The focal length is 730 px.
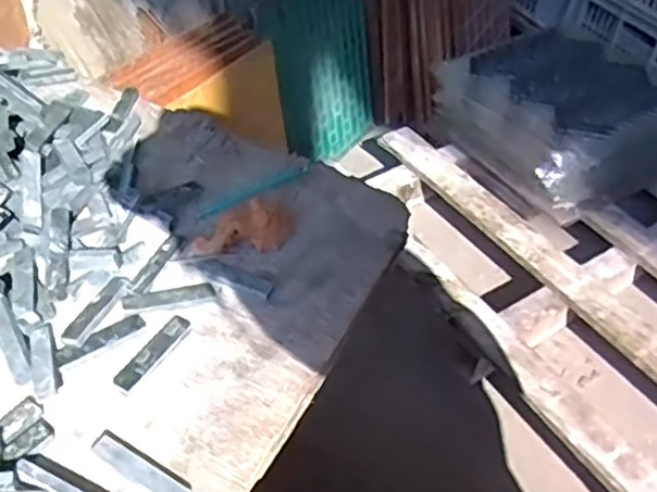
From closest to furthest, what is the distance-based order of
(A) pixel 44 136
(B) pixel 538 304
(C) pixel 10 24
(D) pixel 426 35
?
(A) pixel 44 136 < (C) pixel 10 24 < (B) pixel 538 304 < (D) pixel 426 35

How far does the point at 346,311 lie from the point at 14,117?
30.6cm

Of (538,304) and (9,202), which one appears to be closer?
(9,202)

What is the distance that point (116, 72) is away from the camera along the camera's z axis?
0.918 metres

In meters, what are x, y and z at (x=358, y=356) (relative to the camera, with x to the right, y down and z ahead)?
(0.048, 0.177, 1.170)

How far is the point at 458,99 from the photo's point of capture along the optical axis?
4.032ft

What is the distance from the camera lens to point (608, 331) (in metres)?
1.035

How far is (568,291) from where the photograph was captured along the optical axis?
107.7cm

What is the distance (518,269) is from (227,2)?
59.7 centimetres

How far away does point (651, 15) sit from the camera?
1531 mm

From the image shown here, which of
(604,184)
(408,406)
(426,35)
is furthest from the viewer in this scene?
(426,35)

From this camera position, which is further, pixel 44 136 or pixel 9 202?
pixel 44 136

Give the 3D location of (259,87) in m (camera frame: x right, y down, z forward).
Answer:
(-0.101, -0.231, 1.063)

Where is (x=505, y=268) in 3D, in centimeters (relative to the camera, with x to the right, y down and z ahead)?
(28.9, 3.7, 120.2)

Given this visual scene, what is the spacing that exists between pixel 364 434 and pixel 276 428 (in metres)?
0.523

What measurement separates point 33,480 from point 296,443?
54.8cm

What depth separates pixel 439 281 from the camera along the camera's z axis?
105.9 cm

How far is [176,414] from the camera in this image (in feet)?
1.412

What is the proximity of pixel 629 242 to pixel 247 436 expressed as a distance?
93.5 centimetres

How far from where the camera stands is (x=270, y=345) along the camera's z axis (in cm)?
47.0

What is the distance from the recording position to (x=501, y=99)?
116.5 centimetres

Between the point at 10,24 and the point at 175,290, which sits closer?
the point at 175,290
